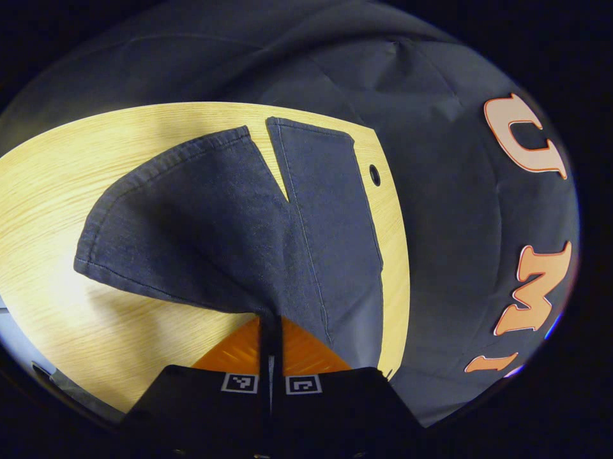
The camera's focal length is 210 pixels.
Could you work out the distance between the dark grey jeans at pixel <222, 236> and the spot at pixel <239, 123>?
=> 0.153 m
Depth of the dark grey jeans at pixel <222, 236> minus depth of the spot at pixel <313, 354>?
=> 0.080 m
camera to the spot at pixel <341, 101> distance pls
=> 0.601 m
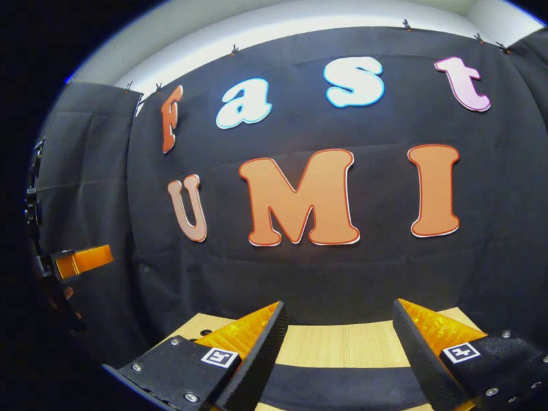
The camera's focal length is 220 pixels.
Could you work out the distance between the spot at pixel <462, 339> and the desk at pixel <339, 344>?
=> 0.660 m
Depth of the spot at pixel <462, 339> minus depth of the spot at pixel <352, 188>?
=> -0.510 m
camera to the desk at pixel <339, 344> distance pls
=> 0.528 m
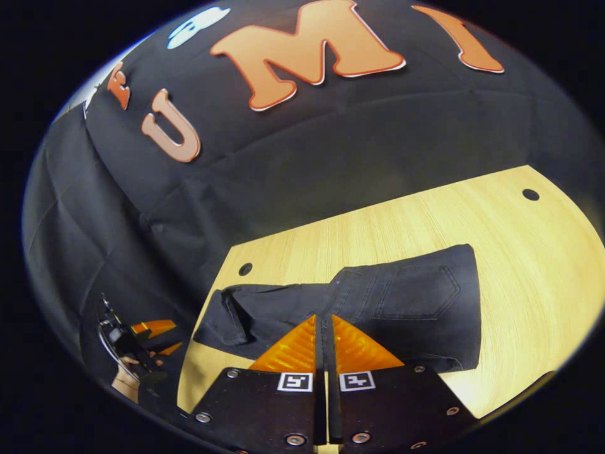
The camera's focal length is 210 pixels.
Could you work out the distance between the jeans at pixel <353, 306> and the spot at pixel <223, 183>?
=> 0.525 m
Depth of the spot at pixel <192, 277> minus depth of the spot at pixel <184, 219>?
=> 0.263 m
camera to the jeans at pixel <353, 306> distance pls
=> 0.310 m
